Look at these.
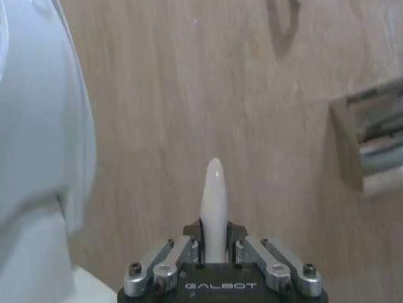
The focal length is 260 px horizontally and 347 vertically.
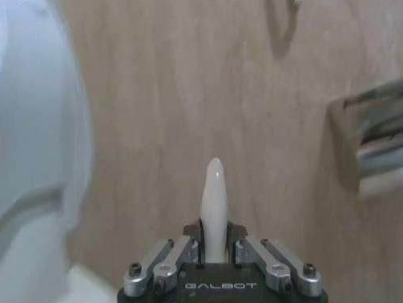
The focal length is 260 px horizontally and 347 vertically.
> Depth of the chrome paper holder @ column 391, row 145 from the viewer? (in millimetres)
416 mm
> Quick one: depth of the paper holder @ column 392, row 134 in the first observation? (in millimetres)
414 mm
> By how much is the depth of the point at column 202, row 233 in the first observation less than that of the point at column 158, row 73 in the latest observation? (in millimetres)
392 mm
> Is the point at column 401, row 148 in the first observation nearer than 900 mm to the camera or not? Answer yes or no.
yes
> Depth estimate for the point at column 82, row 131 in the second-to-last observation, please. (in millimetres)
286 mm
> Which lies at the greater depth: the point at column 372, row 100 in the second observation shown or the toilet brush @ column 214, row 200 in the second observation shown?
the point at column 372, row 100 in the second observation shown
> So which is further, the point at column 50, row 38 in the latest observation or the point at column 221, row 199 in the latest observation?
the point at column 50, row 38 in the latest observation
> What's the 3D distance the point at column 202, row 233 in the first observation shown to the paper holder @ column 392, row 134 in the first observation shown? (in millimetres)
390 mm
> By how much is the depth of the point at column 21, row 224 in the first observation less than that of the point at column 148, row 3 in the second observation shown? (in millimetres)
345 mm
